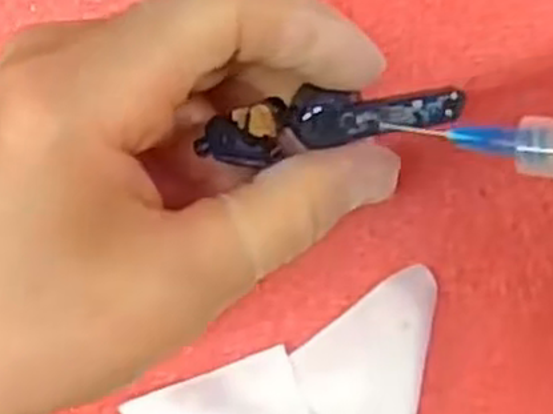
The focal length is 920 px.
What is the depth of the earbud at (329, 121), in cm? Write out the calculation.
Edges: (194, 150), (454, 87)
Real span: about 5.7 cm
Span in pixels = sqrt((454 - 194)^2 + (150 - 87)^2) = 268 px
Distance = focal length * real span / span in pixels = 920 * 5.7 / 268 = 19.6 cm
